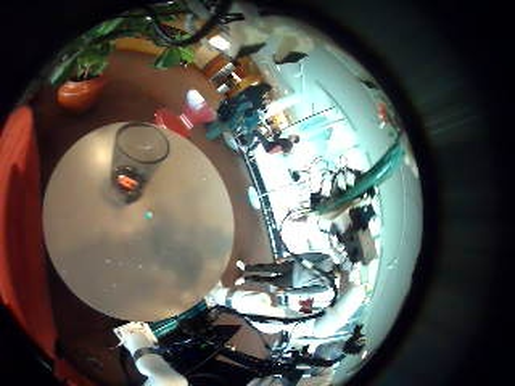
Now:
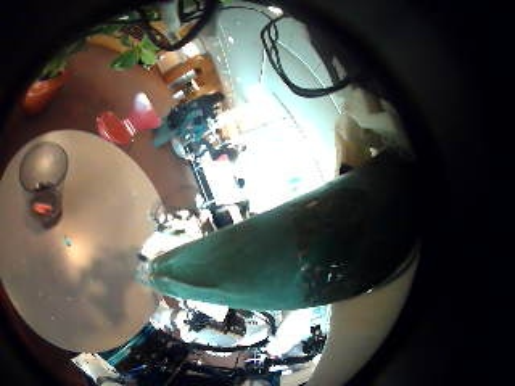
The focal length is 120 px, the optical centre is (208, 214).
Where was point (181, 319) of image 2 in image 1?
[236, 298]
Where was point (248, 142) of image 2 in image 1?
[300, 133]
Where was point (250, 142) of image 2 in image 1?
[302, 133]
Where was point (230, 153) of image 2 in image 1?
[283, 145]
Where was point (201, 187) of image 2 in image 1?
[254, 180]
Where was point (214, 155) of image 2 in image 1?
[267, 147]
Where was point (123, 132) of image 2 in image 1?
[181, 126]
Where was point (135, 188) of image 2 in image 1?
[205, 175]
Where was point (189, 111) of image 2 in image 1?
[239, 104]
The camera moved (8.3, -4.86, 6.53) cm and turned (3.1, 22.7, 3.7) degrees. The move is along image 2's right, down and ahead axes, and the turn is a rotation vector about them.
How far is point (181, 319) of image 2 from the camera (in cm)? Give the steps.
Match in image 1: (236, 298)
Lens distortion: too large to triangulate
Depth by eye ≈ 40.2 cm
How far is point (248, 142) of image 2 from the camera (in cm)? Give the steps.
Match in image 1: (300, 133)
Lens distortion: too large to triangulate
Depth by eye ≈ 314.3 cm
